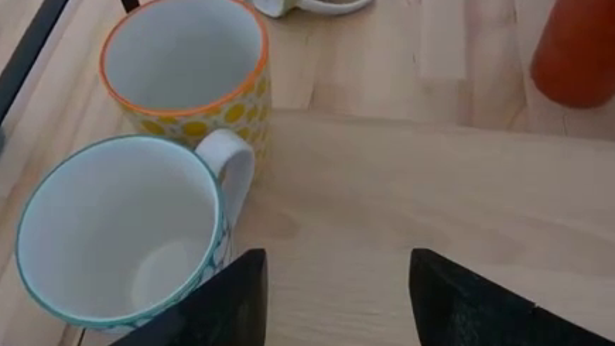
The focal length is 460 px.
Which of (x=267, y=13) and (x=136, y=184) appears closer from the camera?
(x=136, y=184)

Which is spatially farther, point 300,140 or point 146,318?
point 300,140

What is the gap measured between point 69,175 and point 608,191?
1.080 feet

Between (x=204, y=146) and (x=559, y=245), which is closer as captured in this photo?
(x=204, y=146)

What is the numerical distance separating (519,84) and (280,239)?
0.270 m

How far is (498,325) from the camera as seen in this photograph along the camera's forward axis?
6.8 cm

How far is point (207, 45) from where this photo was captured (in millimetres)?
255

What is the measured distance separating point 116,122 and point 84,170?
0.662 feet

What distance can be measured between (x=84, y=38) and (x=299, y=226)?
0.303 m

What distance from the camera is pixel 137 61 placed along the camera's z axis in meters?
0.245

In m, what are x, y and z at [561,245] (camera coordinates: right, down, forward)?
(0.163, 0.046, 0.292)

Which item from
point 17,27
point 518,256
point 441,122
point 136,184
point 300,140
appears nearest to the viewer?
point 136,184

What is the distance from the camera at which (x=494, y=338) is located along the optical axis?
0.225 ft

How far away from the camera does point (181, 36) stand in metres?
0.252

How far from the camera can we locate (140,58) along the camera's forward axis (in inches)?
9.66

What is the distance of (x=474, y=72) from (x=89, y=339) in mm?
381

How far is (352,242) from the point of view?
0.292 m

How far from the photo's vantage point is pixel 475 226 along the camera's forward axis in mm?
298

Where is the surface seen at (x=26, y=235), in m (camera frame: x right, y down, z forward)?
(-0.116, 0.026, 0.185)

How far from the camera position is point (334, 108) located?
0.400m

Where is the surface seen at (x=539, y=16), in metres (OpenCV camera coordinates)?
(0.229, -0.155, 0.459)

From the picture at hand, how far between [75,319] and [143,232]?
0.097m

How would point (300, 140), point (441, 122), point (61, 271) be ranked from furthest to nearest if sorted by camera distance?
1. point (441, 122)
2. point (300, 140)
3. point (61, 271)
